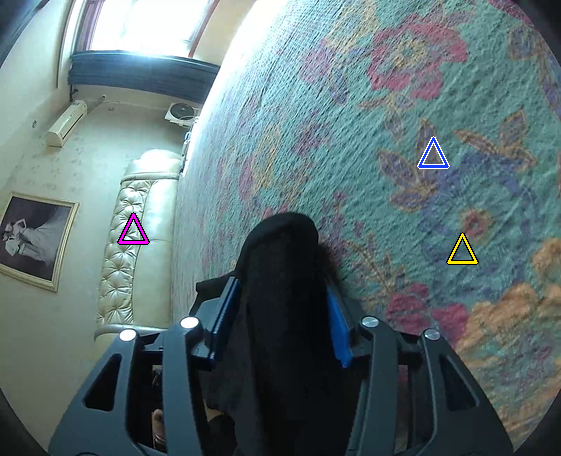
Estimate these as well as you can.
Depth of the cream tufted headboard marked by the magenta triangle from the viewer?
137.4 cm
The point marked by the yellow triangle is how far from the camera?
6.2 cm
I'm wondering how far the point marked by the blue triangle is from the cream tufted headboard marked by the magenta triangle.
176.9 cm
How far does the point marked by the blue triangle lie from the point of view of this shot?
7.6 cm
